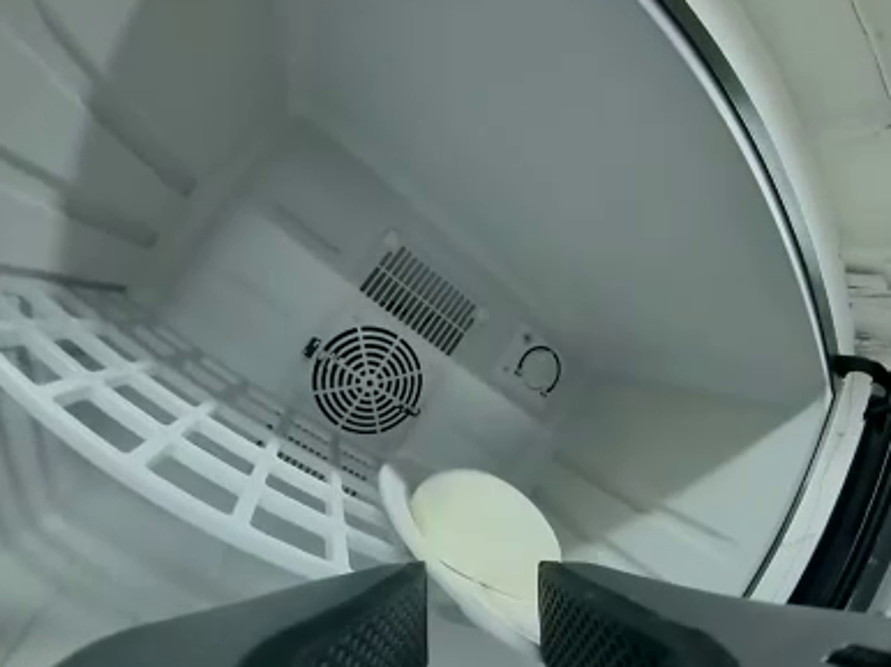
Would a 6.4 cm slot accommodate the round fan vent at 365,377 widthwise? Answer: no
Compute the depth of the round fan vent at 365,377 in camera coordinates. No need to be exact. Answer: about 10 in
